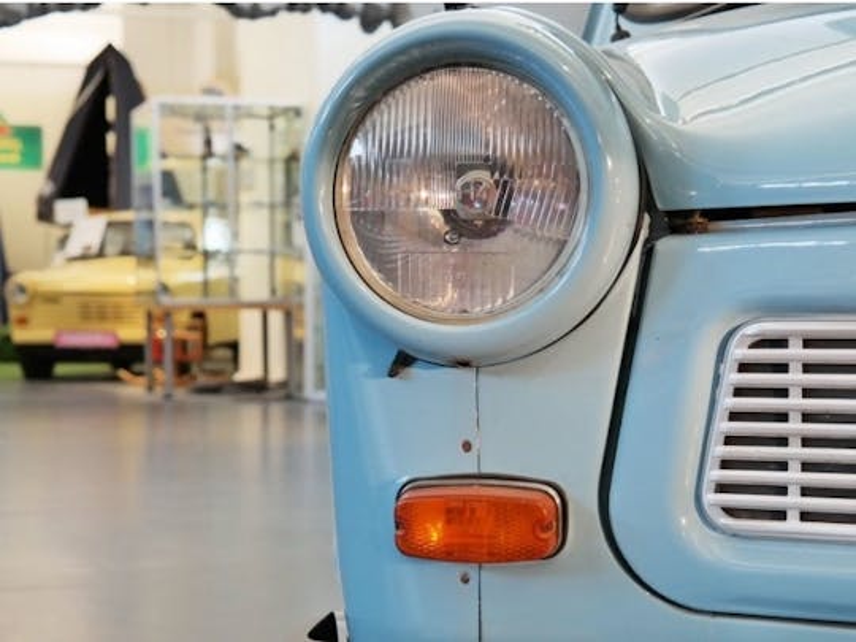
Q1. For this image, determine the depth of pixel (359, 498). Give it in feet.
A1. Around 4.3 ft.

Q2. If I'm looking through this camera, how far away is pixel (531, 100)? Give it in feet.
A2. It's 4.1 ft away.

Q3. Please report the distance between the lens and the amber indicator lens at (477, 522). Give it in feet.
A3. Roughly 4.2 ft from the viewpoint.

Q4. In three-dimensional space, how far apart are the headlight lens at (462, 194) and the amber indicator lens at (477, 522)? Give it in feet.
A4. Best guess: 0.7 ft.

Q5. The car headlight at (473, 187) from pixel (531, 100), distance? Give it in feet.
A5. roughly 0.2 ft

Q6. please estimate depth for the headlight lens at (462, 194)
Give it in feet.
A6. The depth is 4.2 ft.

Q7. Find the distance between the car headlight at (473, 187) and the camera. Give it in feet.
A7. It's roughly 4.2 ft from the lens.

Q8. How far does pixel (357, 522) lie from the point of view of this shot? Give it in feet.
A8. 4.3 ft.

